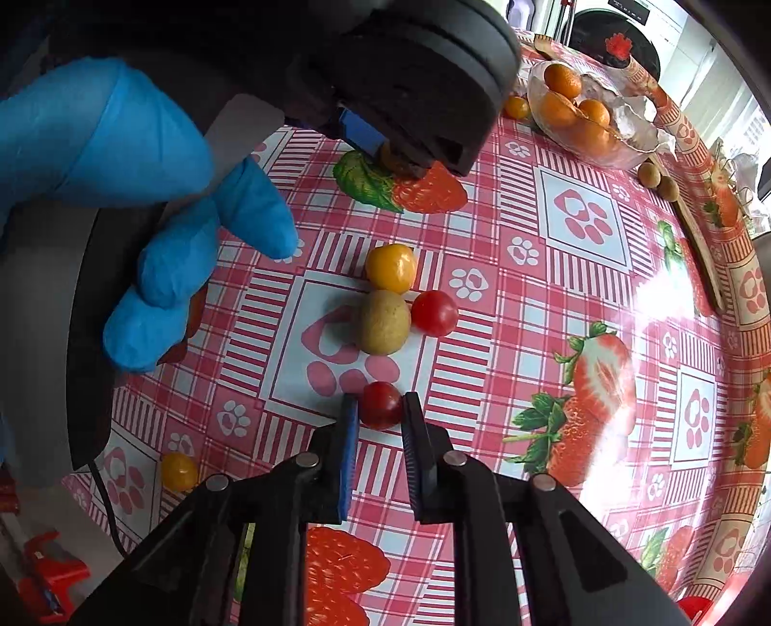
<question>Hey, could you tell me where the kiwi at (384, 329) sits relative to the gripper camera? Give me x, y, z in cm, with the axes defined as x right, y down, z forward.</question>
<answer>(0.2, 0.0, 11.4)</answer>
